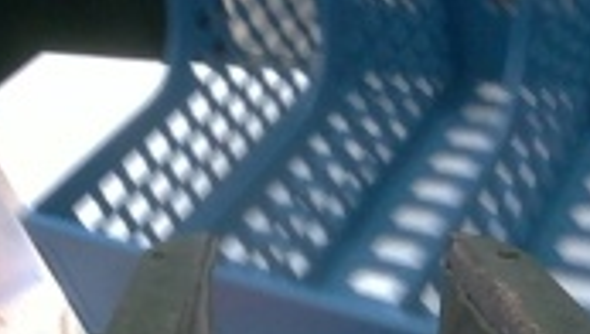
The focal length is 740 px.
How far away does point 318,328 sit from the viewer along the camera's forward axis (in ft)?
0.76

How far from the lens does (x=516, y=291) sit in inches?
3.41

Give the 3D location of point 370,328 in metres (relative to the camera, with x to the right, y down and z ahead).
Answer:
(0.022, 0.048, 0.217)

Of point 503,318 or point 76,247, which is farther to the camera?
point 76,247

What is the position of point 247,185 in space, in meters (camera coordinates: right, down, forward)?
(-0.019, 0.008, 0.289)

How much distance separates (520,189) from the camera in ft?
0.99

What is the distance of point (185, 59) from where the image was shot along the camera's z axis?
1.201 feet

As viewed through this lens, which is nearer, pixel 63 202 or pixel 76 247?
pixel 76 247

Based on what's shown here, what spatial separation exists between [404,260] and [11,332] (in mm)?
198

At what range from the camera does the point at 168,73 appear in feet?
1.19

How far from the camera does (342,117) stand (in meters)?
0.35

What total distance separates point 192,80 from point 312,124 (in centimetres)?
8.1

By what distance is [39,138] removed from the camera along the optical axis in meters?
0.54

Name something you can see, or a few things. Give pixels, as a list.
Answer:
- rack [496, 90]

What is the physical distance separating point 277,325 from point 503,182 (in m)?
0.10

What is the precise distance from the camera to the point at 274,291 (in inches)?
9.16

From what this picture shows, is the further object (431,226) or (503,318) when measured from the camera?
(431,226)

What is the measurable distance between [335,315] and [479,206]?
7.3 cm
